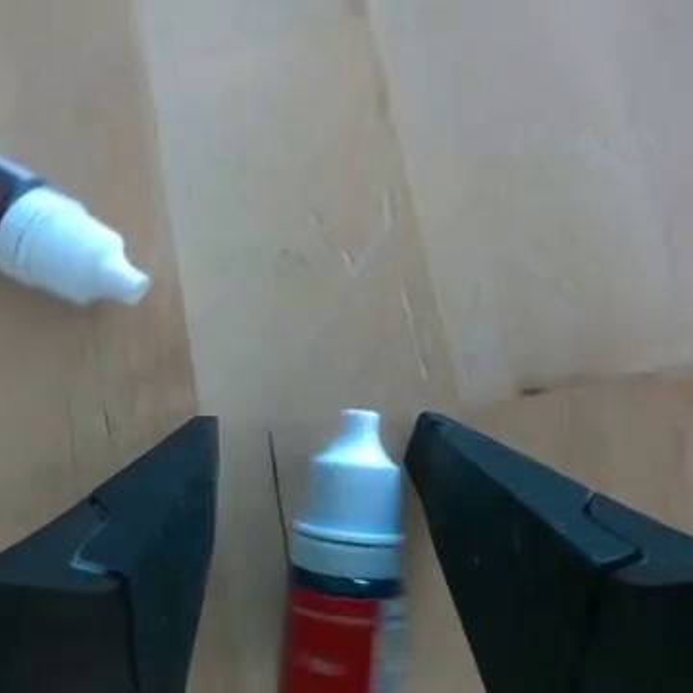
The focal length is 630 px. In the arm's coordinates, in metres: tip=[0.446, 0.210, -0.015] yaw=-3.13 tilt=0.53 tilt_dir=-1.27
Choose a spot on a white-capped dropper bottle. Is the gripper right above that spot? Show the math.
White-capped dropper bottle: at (343, 616)
Where the gripper would land: (336, 450)
Offset right in the picture ≈ 0.002 m
Offset up in the picture ≈ -0.020 m
Picture right, in the arm's axes = (cos(yaw), sin(yaw)) = (cos(-3.13), sin(-3.13)) = (-1.000, -0.012)
Picture up, in the arm's axes = (-sin(yaw), cos(yaw)) = (0.012, -1.000)
Move = offset right * picture right + offset up * picture up = 0.002 * (-1.000, -0.012) + (-0.020) * (0.012, -1.000) = (-0.002, 0.020) m
Goal = tip + move = (0.446, 0.210) + (-0.002, 0.020) = (0.444, 0.230) m
Distance to move = sqrt((-0.002)^2 + 0.020^2) = 0.02010 m
Lined up (within 0.02 m)? 0.02010 >= 0.02, so no
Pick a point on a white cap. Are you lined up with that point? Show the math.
White cap: at (56, 249)
Where the gripper would land: (336, 450)
Offset right in the picture ≈ -0.041 m
Offset up in the picture ≈ 0.030 m
Picture right, in the arm's axes = (cos(yaw), sin(yaw)) = (cos(-3.13), sin(-3.13)) = (-1.000, -0.012)
Picture up, in the arm's axes = (-sin(yaw), cos(yaw)) = (0.012, -1.000)
Move = offset right * picture right + offset up * picture up = -0.041 * (-1.000, -0.012) + 0.030 * (0.012, -1.000) = (0.041, -0.030) m
Goal = tip + move = (0.446, 0.210) + (0.041, -0.030) = (0.487, 0.180) m
Distance to move = sqrt(0.041^2 + (-0.030)^2) = 0.051 m
Lined up (within 0.02 m)? 0.051 >= 0.02, so no
